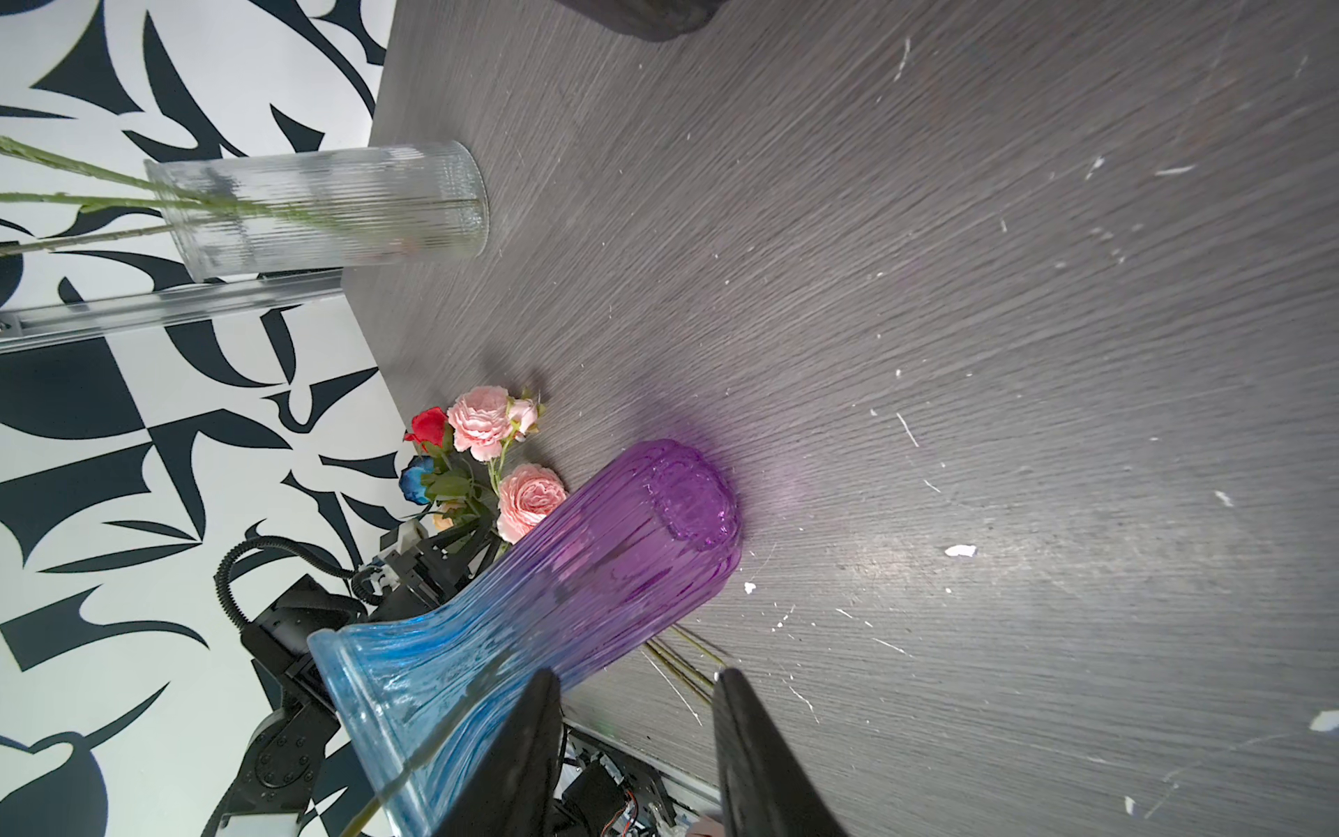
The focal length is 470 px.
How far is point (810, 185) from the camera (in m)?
0.21
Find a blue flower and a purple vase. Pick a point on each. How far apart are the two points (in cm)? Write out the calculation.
Blue flower: pixel (420, 466), depth ≈ 59.1 cm
Purple vase: pixel (569, 623), depth ≈ 23.6 cm
Difference in the image plane ≈ 24.4 cm
Depth difference = 59.1 - 23.6 = 35.5 cm
Total distance = sqrt(difference in the image plane^2 + depth difference^2) = sqrt(24.4^2 + 35.5^2) = 43.1 cm
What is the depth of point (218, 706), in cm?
61.4
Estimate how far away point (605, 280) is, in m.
0.32
